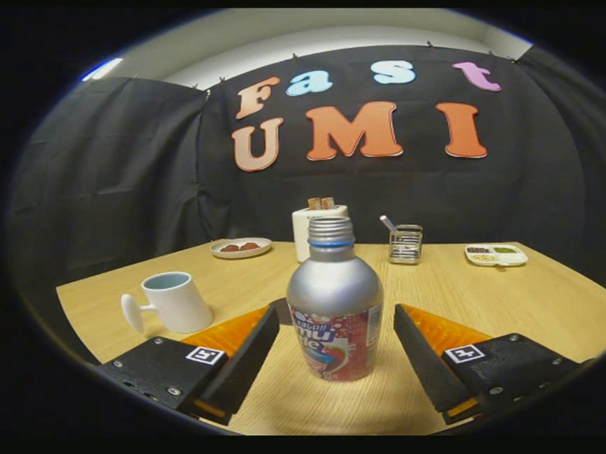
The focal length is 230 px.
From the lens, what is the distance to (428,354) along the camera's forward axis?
0.076m

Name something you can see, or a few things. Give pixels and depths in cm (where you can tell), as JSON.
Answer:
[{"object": "wire holder", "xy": [405, 243]}, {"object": "divided dish", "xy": [496, 254], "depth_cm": 43.2}, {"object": "white box", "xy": [302, 230], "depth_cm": 57.5}, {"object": "silver metal bottle", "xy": [335, 299], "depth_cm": 14.1}, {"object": "wooden table", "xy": [506, 299], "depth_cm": 24.6}, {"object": "white cup", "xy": [176, 302], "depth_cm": 26.1}]

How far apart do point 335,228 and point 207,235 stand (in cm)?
106.4

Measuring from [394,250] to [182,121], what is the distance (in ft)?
4.019

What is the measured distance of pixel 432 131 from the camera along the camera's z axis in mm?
663

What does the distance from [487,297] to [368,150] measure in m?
0.693

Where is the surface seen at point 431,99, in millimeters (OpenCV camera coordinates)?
(462, -563, 631)

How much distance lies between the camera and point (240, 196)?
41.43 inches

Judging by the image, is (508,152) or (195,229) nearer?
(508,152)

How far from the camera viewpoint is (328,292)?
0.470 feet

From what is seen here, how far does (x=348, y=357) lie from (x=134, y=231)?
108.7 centimetres

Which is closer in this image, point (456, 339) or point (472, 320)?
point (456, 339)

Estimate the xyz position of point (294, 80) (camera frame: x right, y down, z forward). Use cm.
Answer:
(-6.4, -76.2, 83.7)

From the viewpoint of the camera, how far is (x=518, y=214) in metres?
0.568

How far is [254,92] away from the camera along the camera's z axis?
36.60 inches

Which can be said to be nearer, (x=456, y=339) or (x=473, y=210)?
(x=456, y=339)

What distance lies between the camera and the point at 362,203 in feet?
2.727

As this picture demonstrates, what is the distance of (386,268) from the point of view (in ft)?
1.632
